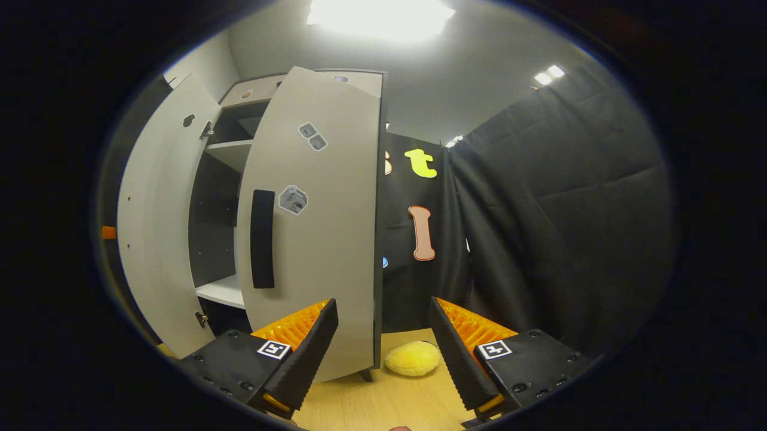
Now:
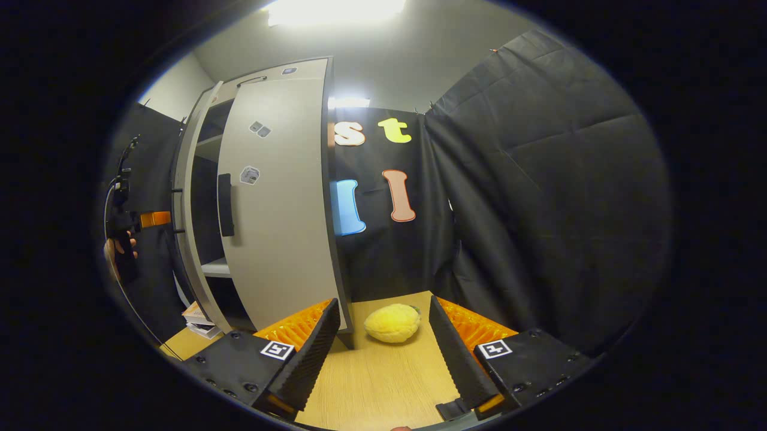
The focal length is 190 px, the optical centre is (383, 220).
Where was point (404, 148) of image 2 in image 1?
[430, 184]
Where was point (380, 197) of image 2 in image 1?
[404, 234]
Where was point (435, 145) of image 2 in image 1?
[458, 183]
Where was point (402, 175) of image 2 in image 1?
[427, 212]
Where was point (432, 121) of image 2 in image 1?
[457, 157]
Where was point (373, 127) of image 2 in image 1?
[399, 156]
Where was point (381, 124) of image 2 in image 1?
[408, 155]
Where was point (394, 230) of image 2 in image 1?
[414, 268]
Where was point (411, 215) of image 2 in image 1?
[431, 255]
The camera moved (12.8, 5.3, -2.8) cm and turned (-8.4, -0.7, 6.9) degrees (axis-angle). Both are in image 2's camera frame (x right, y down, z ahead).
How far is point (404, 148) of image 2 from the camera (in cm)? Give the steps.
Same point in image 1: (430, 184)
Lens distortion: too large to triangulate
Estimated depth ≈ 111.6 cm
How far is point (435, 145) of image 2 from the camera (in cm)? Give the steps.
Same point in image 1: (458, 183)
Lens distortion: too large to triangulate
Estimated depth ≈ 116.7 cm
